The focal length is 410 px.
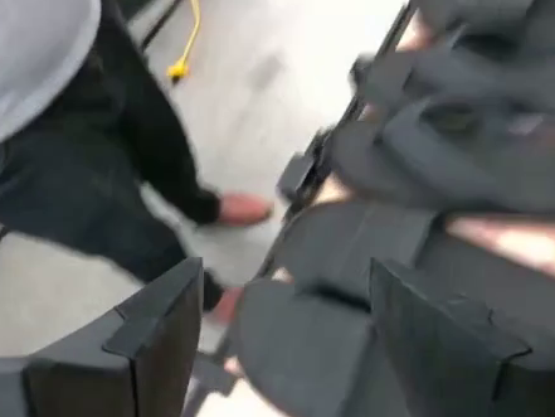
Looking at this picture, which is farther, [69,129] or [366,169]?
[69,129]

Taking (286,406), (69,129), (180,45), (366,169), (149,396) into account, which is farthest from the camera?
(180,45)

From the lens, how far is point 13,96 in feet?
1.619

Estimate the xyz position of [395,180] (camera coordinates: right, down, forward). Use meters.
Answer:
(0.119, -0.028, 0.427)

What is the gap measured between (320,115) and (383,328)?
1.562m

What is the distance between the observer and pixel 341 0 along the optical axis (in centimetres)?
185.9

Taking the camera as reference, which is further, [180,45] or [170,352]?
[180,45]

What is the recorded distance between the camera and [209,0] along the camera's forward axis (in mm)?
2223

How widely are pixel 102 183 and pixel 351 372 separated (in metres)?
0.499

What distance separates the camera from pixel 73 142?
0.599 m

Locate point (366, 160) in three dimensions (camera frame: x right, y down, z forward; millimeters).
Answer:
(95, -52, 451)

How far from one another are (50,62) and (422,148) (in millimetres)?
476

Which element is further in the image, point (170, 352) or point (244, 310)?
point (244, 310)

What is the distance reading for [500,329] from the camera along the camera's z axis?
0.226 ft

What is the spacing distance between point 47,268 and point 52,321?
0.848 ft

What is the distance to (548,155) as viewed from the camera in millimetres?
392

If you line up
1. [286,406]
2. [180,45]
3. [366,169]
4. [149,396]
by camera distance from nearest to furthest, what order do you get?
[149,396]
[286,406]
[366,169]
[180,45]

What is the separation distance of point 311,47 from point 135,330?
1.880 meters

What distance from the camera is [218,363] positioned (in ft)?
1.418

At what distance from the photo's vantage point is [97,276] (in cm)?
163.7

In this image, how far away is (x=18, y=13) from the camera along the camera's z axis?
0.460 m

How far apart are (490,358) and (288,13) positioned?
2.105 meters

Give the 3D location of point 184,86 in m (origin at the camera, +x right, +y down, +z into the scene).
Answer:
(-0.457, -0.597, 1.967)
